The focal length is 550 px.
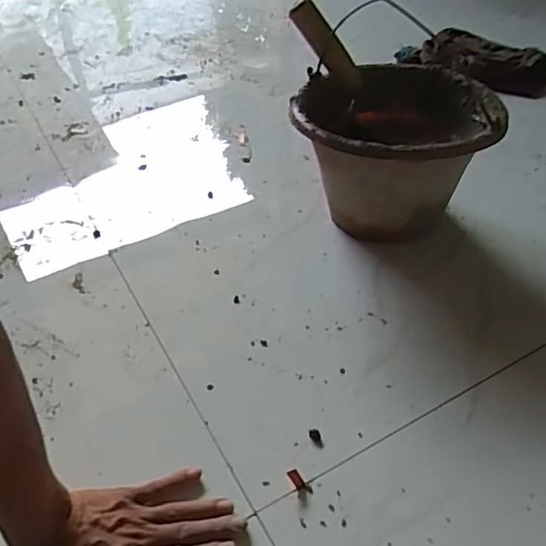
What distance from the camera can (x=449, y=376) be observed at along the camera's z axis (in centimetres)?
56.9

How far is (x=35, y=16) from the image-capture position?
1.653 metres

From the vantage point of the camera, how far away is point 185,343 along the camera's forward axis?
0.612 m

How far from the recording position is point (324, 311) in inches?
25.16

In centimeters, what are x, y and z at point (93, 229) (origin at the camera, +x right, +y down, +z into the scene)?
(-25.8, -6.3, 79.1)

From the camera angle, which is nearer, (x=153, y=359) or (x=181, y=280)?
(x=153, y=359)

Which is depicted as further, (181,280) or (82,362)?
(181,280)

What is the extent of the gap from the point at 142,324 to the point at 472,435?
371 mm

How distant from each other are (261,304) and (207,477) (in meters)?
0.221

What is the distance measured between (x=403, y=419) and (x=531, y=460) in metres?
0.115

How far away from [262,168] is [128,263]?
0.282m

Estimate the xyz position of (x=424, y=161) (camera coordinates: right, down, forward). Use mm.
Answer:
(166, -122, 600)

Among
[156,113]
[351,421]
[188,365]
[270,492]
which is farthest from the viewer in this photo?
[156,113]

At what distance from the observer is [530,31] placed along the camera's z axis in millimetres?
1515

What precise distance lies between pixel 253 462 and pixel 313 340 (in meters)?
0.161

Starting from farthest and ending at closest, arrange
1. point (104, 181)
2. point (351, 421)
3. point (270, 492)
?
point (104, 181), point (351, 421), point (270, 492)

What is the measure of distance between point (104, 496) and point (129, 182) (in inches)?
21.95

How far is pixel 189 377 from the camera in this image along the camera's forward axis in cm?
57.8

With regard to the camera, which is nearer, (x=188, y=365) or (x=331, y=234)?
(x=188, y=365)

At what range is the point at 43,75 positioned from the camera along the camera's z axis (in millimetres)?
1268

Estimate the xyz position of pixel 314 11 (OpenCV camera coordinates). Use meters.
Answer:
(0.052, -0.329, 0.690)

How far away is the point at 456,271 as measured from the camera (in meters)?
0.691

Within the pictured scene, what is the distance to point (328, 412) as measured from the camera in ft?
1.775
